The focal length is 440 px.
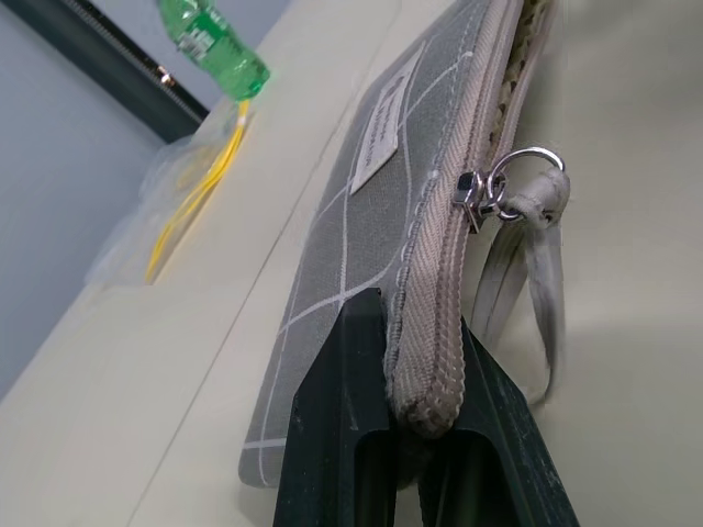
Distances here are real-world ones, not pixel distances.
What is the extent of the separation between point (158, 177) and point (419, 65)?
0.475 metres

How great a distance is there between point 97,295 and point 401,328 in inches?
19.51

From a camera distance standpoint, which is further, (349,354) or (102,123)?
(102,123)

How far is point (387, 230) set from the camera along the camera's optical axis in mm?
118

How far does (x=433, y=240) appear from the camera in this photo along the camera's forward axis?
0.073m

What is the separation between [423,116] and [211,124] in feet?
1.803

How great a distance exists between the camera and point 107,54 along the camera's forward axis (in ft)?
2.609

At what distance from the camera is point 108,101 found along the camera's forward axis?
89.3 centimetres

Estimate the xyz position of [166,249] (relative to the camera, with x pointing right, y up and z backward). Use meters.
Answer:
(-0.168, 0.015, -0.389)

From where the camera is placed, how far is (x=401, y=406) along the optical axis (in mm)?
60

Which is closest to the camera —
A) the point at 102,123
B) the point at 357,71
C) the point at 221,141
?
the point at 357,71

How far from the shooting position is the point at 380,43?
1.158ft

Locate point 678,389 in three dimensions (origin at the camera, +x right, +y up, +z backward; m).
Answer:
(0.065, -0.025, -0.086)

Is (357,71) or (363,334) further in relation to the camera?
(357,71)

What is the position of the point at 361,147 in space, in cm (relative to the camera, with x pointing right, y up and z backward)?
(0.3, 4.4, -16.0)

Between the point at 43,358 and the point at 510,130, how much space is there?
21.48 inches

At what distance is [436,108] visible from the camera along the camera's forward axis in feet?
0.373

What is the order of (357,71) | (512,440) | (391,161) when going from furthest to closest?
(357,71) > (391,161) > (512,440)

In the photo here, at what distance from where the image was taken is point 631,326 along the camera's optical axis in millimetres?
97

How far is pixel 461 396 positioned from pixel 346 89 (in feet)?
1.058

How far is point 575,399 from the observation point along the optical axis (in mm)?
96

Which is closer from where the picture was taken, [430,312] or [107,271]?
[430,312]
